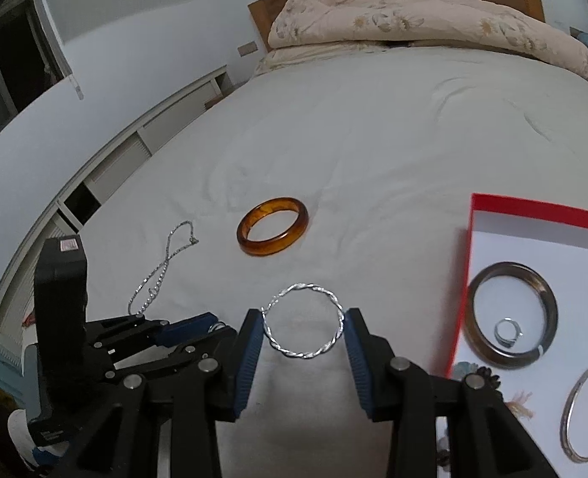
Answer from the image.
camera range to point [244, 127]: 0.556 metres
farther object (point [289, 303] | point [301, 363]): point [289, 303]
camera range to point [180, 74]: 1.387 metres
point [304, 126] range from camera: 0.428 metres
distance from point [189, 200] to point [301, 363]: 0.321 metres
